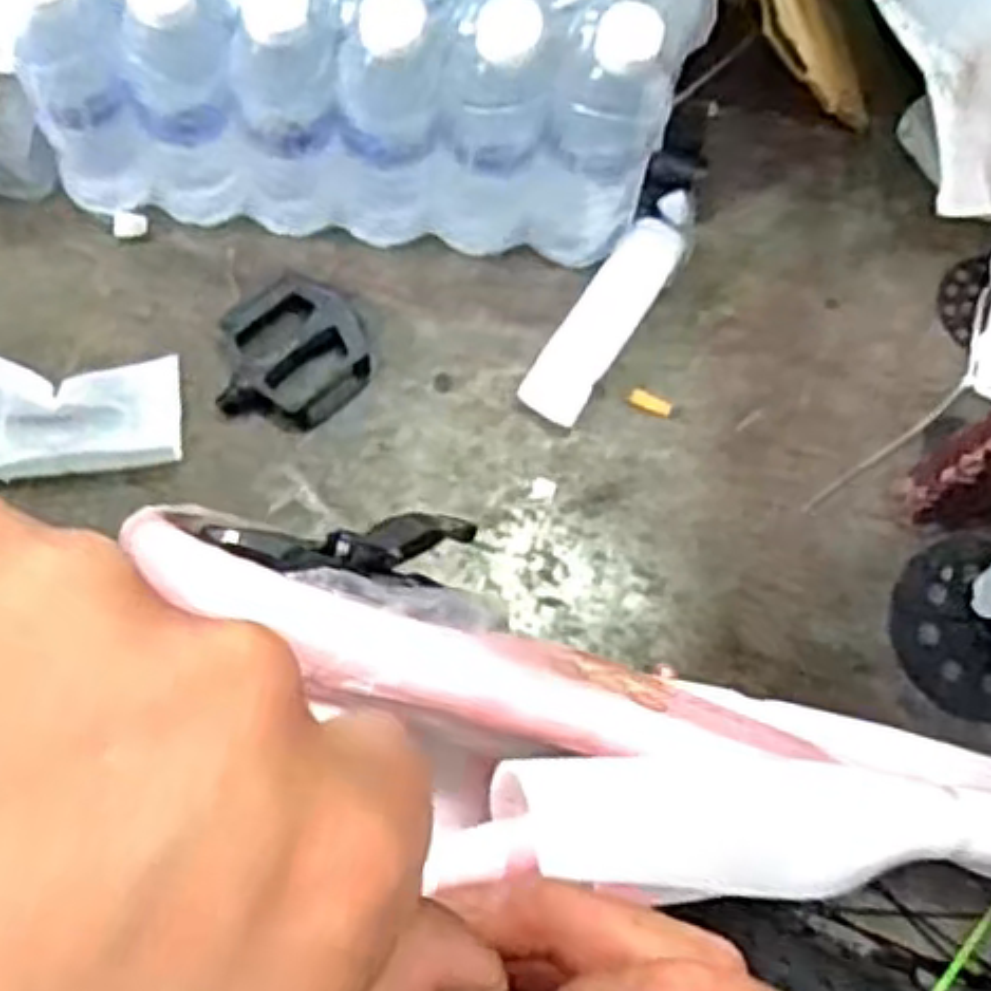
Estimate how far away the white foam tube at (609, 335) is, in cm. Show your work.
Edge pixels: (669, 220), (538, 419)
Physical size ~ 15.8 cm
Size in pixels = sqrt((669 - 538)**2 + (419 - 220)**2) = 238 px
Focal length ~ 1300 px
Distance from the camera = focal length * physical size / size in pixels = 1300 * 15.8 / 238 = 86.3 cm
